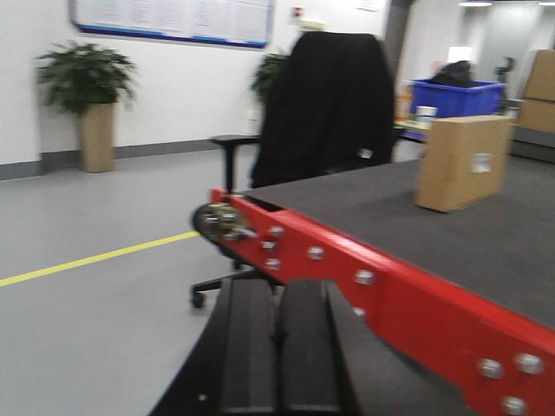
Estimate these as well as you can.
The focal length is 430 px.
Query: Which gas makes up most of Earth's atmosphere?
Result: Nitrogen
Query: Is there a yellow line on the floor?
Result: Yes, there is.
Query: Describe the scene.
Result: A dark conveyor-like surface with a red, bolted side runs along the right, with a cardboard box on it. A chair draped in black stands beside it on a grey floor. Potted plants and a white wall with a posted board are in the background.
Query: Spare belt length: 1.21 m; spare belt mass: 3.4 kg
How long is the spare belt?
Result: 1.21 m
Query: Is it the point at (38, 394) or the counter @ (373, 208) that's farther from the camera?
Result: the point at (38, 394)
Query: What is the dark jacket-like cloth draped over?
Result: An office chair
